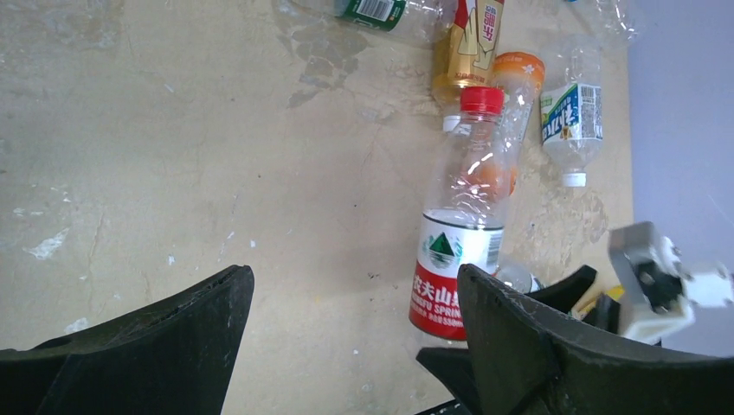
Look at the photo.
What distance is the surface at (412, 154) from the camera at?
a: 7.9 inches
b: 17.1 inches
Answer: b
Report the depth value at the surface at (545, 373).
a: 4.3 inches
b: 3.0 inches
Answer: b
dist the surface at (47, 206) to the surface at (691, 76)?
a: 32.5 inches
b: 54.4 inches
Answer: a
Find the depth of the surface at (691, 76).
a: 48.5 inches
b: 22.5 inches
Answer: b
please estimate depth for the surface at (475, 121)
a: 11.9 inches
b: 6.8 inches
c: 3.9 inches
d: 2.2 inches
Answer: a
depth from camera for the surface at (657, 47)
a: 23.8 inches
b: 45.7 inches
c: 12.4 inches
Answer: a
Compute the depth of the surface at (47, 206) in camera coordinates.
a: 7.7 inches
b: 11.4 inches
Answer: b
